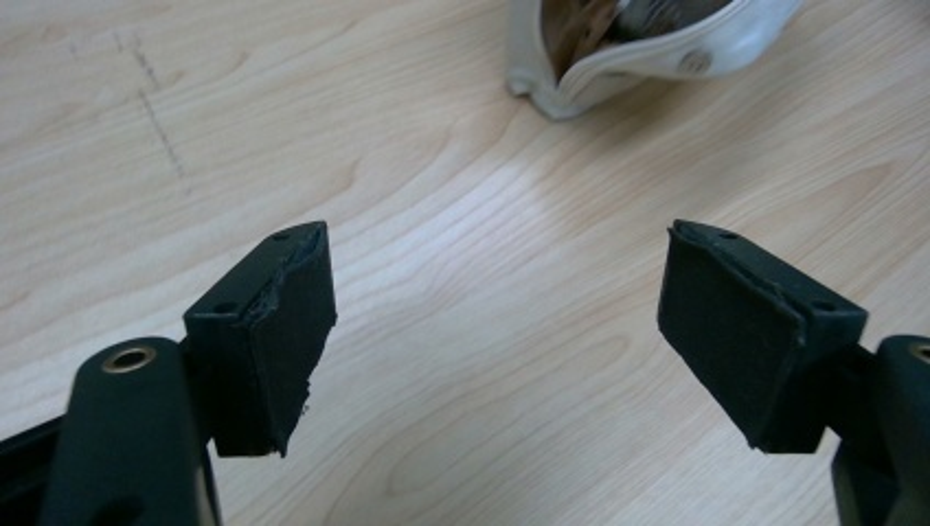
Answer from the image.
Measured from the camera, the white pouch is 213 millimeters away.
